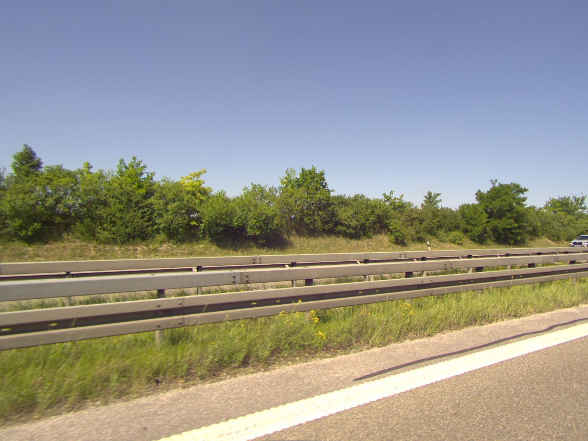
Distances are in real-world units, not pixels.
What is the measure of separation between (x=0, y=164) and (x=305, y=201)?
25.2 metres

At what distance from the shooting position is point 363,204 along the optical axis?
4354 cm

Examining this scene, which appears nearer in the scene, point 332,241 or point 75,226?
point 75,226

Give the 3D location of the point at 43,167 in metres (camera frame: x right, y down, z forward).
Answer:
(-18.93, -3.87, 27.64)

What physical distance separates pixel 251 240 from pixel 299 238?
17.3ft

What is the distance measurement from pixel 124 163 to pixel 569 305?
3209 centimetres

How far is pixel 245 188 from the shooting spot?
3255cm

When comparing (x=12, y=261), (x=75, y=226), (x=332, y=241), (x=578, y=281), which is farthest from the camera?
(x=332, y=241)

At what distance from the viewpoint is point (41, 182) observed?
1023 inches

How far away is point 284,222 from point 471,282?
104 ft

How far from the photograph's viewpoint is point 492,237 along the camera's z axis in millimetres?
53602

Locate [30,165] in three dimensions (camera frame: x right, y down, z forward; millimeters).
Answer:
(-19972, -3957, 27718)

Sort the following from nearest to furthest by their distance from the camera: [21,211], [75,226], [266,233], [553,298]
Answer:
[553,298], [21,211], [75,226], [266,233]

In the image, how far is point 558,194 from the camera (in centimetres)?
7263

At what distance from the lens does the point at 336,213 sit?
39643 mm

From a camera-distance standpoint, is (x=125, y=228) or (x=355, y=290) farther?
(x=125, y=228)

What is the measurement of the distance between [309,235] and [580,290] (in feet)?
98.5

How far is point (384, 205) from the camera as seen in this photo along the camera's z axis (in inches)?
1701

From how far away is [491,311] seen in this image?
5859mm

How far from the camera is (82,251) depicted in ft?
84.5

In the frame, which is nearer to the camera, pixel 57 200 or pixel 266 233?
pixel 57 200

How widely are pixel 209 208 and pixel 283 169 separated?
38.8 feet

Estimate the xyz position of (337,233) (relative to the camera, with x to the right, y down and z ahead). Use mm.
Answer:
(4862, 1426, 39858)
